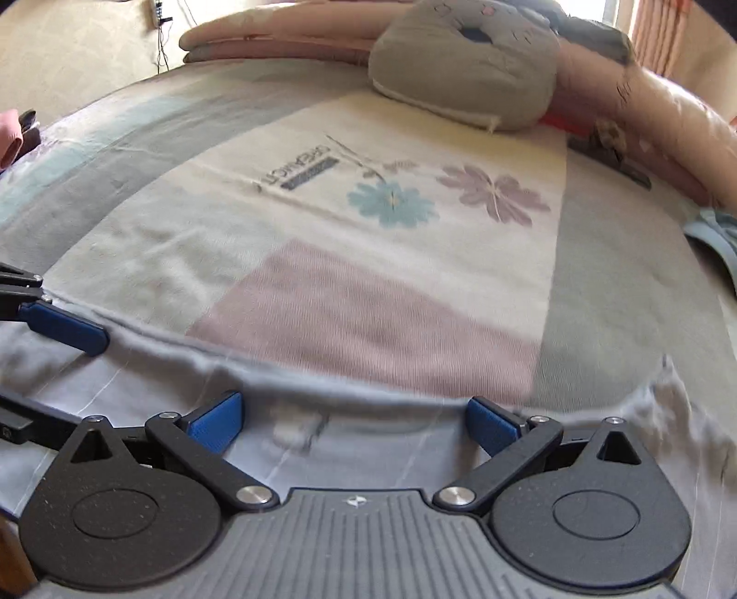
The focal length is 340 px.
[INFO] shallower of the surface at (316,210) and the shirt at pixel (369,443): the shirt at pixel (369,443)
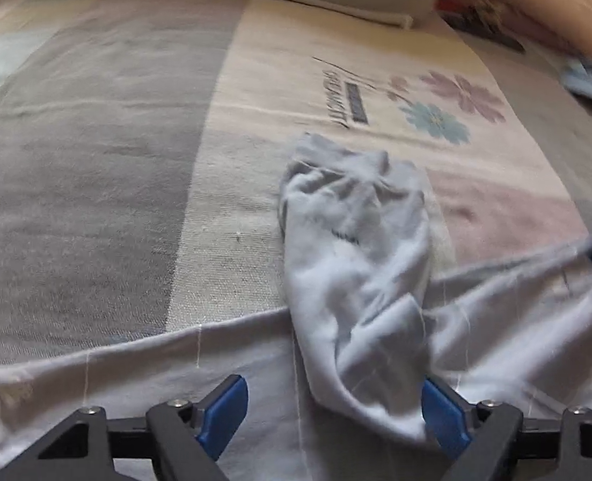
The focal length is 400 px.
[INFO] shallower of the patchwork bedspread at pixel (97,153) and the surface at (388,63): the patchwork bedspread at pixel (97,153)
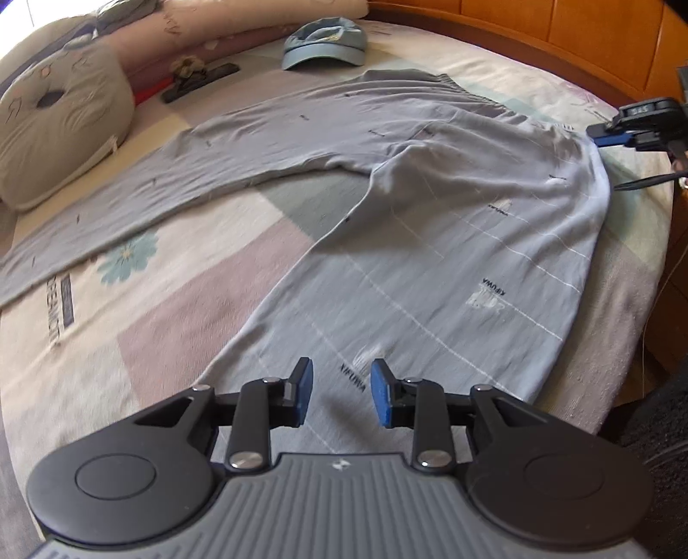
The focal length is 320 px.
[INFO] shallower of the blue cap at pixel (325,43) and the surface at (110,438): the surface at (110,438)
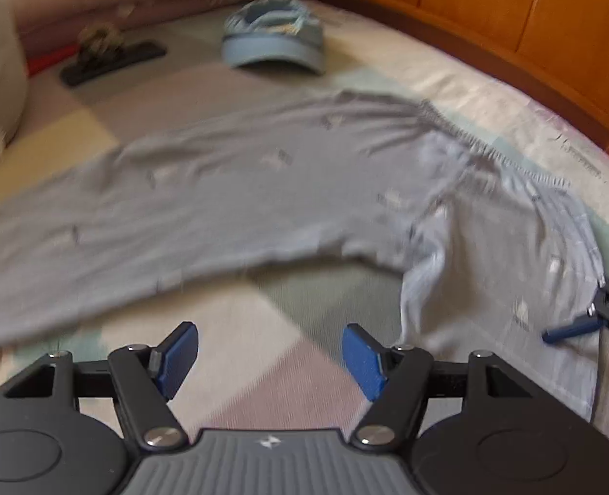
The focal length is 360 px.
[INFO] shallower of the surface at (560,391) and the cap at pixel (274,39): the surface at (560,391)
